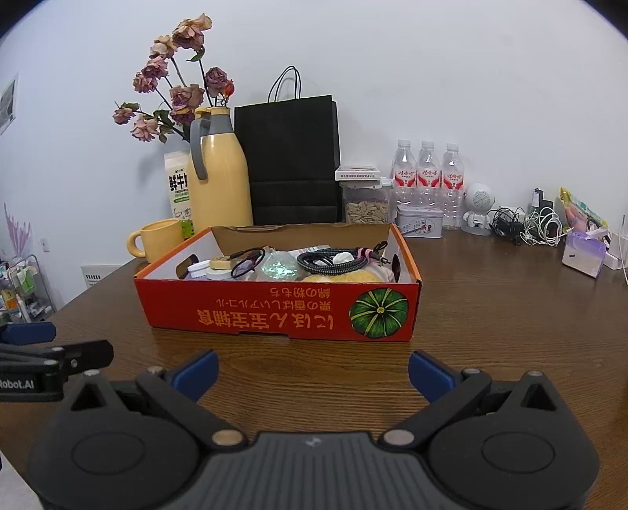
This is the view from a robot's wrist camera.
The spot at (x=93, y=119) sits 75.9 centimetres from the camera.
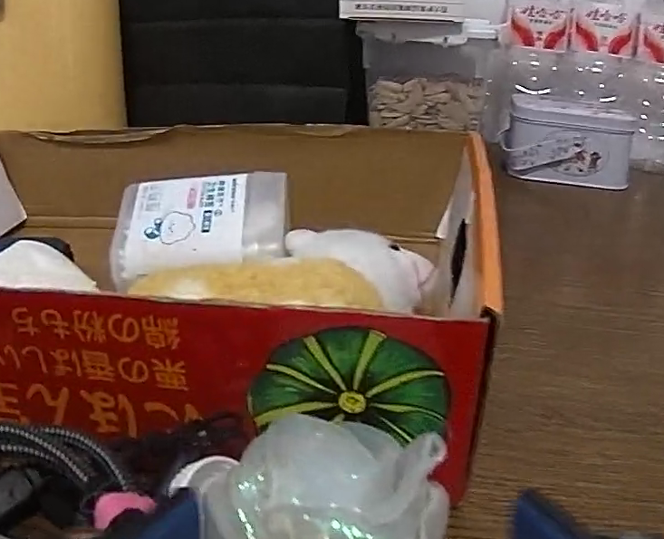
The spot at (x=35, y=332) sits 19.8 centimetres from the camera.
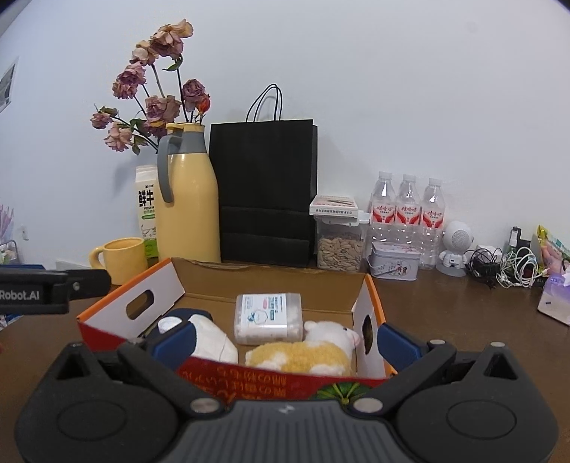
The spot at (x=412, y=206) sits 61.0 centimetres from the camera.
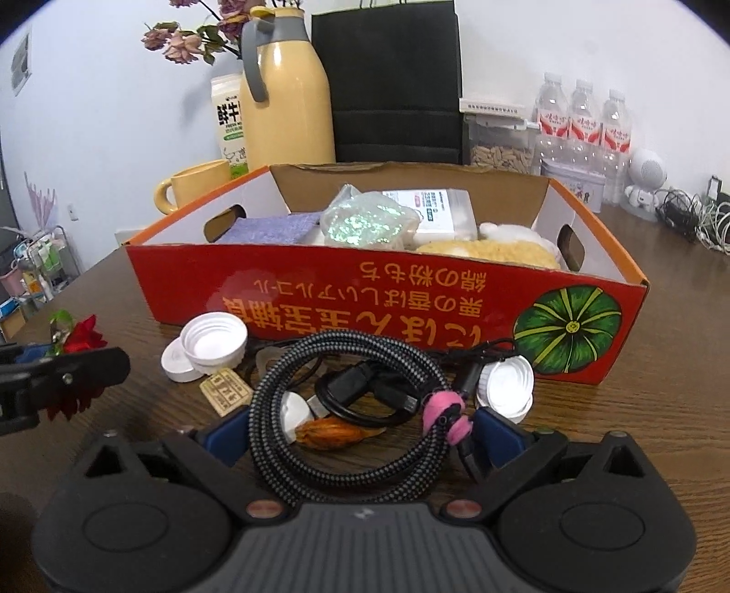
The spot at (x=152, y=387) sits 18.5 centimetres from the camera.
